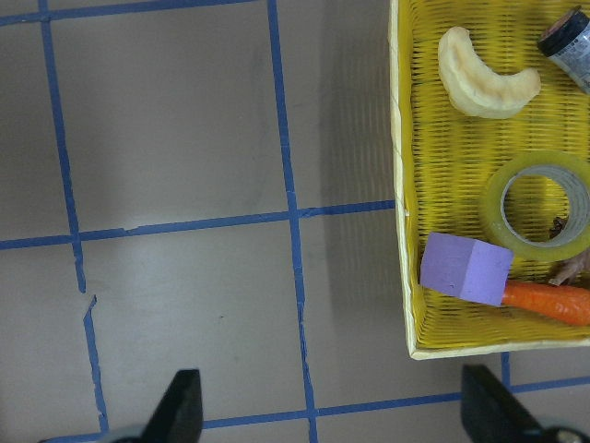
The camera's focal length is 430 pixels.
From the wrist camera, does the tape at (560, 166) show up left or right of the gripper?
I'd say right.
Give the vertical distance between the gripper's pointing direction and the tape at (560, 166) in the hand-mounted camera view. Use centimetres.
Target offset 8.6 centimeters up.
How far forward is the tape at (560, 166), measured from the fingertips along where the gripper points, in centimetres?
Roughly 27.6 centimeters ahead of the tips.
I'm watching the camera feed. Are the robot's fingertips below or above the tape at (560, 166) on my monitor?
In the image, the robot's fingertips are below the tape at (560, 166).
